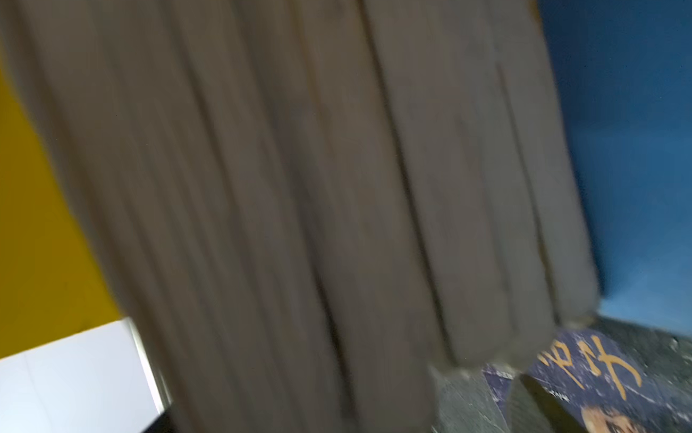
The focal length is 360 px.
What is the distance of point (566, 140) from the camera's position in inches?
2.74

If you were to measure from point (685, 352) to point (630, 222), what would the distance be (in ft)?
0.639

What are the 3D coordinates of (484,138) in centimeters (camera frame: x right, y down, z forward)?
(2.4, -1.3, 5.9)

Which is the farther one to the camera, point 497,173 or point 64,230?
point 64,230

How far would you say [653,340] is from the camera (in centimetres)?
20.5

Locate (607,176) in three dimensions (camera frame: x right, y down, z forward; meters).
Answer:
(0.049, -0.007, 0.065)

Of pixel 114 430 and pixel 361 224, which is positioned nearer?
pixel 361 224

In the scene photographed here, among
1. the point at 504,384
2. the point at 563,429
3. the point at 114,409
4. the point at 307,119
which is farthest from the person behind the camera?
the point at 114,409

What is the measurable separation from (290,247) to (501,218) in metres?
0.036

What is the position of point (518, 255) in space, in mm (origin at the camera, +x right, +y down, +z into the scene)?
(30, 6, 62)

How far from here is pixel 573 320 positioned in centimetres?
7.0

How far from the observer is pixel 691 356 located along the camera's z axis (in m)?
0.188

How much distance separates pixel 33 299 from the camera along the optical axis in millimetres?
219

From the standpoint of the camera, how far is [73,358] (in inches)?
24.01

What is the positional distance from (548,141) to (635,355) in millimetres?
222

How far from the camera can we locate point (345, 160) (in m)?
0.050

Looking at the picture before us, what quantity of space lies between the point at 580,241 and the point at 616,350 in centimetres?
20.3

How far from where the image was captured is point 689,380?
0.192 m

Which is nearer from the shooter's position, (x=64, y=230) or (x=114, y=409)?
(x=64, y=230)

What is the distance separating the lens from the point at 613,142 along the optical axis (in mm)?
62

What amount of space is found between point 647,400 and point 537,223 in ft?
0.756

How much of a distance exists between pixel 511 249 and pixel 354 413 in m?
0.035

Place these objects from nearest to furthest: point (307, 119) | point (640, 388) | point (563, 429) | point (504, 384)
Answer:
point (307, 119)
point (563, 429)
point (640, 388)
point (504, 384)
